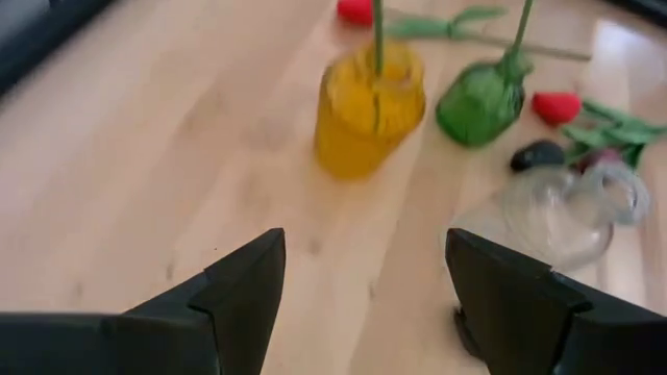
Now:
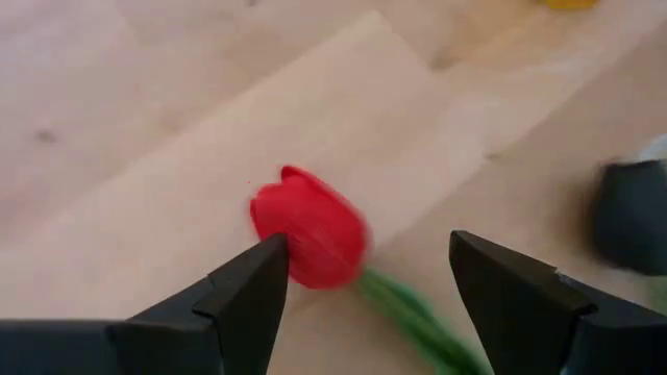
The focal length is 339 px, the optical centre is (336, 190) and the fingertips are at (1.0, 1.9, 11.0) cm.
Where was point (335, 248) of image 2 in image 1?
out of view
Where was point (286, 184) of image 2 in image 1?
out of view
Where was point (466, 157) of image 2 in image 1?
[360, 306]
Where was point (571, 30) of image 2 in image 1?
[372, 194]
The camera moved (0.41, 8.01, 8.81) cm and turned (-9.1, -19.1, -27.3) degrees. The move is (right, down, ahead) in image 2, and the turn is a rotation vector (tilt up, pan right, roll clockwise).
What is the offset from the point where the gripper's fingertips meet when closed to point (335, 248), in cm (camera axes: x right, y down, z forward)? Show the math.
In image 1: out of view, so can't triangulate
Estimated depth ≈ 11.6 cm
Right of the camera = (x - centre x) × depth / focal length = (335 - 336) × 11.6 / 339 = 0.0 cm
Down from the camera = (y - centre y) × depth / focal length = (248 - 190) × 11.6 / 339 = 2.0 cm
Offset = (right, down, depth) - fingertips = (0.0, 2.0, 11.6) - (1.0, 1.9, 11.0) = (-1.0, 0.1, 0.6) cm
Between the fingers? maybe
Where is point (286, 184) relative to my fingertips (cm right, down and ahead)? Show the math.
In image 1: out of view, so can't triangulate
Estimated depth ≈ 12.5 cm
Right of the camera = (x - centre x) × depth / focal length = (286 - 336) × 12.5 / 339 = -1.8 cm
Down from the camera = (y - centre y) × depth / focal length = (184 - 190) × 12.5 / 339 = -0.2 cm
Offset = (right, down, depth) - fingertips = (-1.8, -0.2, 12.5) - (1.0, 1.9, 11.0) = (-2.8, -2.1, 1.5) cm
Between the fingers? no
